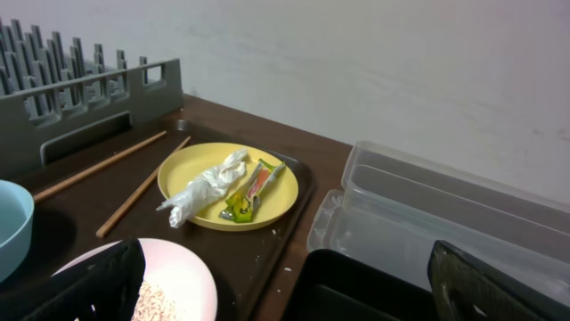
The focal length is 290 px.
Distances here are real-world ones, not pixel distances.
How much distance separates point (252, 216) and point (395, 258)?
16.7cm

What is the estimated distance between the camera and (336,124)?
0.606 metres

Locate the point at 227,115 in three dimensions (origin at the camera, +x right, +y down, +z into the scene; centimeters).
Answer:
(-11.8, -9.4, 62.3)

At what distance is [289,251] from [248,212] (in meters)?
0.068

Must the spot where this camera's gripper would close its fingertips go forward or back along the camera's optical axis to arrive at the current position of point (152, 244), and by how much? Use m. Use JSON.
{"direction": "forward", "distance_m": 0.146}

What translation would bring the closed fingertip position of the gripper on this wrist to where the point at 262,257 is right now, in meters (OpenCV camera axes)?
(-0.021, 0.070, 0.216)

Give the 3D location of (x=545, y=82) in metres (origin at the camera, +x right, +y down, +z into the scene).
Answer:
(0.432, -0.126, 0.471)

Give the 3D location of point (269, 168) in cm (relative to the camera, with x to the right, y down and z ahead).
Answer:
(-1.9, 1.5, 43.6)

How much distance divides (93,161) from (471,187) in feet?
1.635

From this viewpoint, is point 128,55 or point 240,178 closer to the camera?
point 240,178

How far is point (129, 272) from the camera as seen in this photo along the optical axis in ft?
0.284

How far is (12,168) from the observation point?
0.325 metres

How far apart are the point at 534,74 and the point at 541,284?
0.331m

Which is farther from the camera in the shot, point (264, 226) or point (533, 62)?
point (533, 62)

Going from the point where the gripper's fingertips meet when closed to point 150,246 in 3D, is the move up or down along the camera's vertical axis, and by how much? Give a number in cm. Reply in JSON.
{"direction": "down", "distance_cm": 3.8}

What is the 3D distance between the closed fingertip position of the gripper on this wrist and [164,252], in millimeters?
182

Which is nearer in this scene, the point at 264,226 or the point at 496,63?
the point at 264,226

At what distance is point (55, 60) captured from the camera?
604 millimetres

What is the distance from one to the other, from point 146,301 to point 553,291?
44.9 cm

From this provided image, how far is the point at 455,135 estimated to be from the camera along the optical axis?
0.544 meters

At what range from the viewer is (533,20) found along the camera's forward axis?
44.4 cm

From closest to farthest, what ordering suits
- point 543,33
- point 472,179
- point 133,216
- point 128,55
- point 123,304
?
1. point 123,304
2. point 133,216
3. point 472,179
4. point 543,33
5. point 128,55

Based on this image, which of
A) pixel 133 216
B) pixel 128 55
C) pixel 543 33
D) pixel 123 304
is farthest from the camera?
pixel 128 55

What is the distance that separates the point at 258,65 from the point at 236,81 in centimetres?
6.4

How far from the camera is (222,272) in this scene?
28.5cm

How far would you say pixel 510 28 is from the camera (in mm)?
456

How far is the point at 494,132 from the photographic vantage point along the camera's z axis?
20.55 inches
